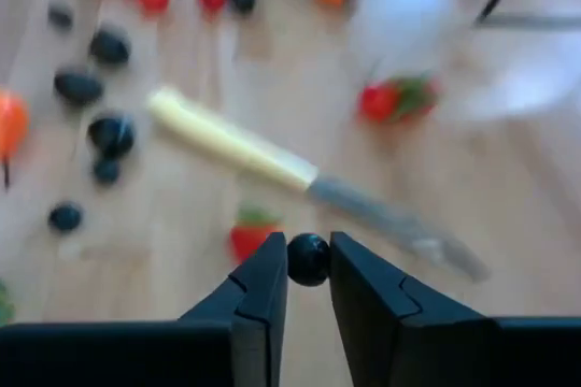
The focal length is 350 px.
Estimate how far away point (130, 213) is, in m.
0.182
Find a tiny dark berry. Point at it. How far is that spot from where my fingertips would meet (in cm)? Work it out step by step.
Where the fingertips would meet: at (313, 251), depth ≈ 10.9 cm
Tiny dark berry: at (310, 258), depth ≈ 10.1 cm
Ahead = object depth - fingertip depth = 10.1 - 10.9 = -0.8 cm
Right of the fingertips ≈ -0.2 cm
Down from the fingertips ≈ 0.1 cm
Distance = √(ahead² + right² + down²) = √((-0.8)² + (-0.2)² + 0.1²) = 0.8 cm
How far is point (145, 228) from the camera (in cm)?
17.9
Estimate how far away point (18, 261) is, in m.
0.162
